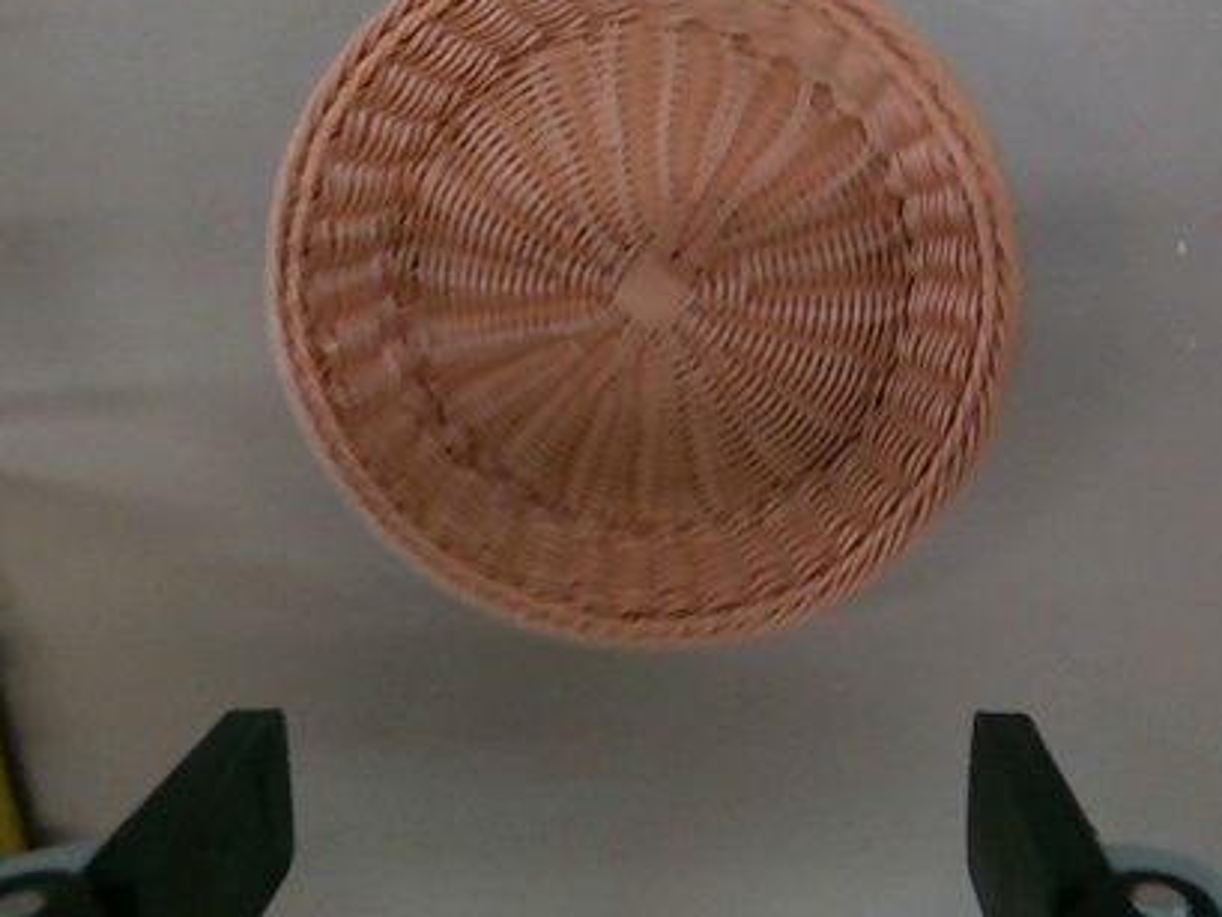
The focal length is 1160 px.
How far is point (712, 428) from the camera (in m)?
0.514
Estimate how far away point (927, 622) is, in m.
0.551
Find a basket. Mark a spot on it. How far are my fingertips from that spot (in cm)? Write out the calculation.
Where the fingertips would meet: at (639, 730), depth ≈ 16.3 cm
Basket: at (646, 252), depth ≈ 49.5 cm
Ahead = object depth − fingertip depth = 49.5 − 16.3 = 33.2 cm
Right of the fingertips ≈ -2.1 cm
Down from the fingertips ≈ -9.8 cm
Distance = √(ahead² + right² + down²) = √(33.2² + (-2.1)² + (-9.8)²) = 34.7 cm
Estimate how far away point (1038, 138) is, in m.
0.487
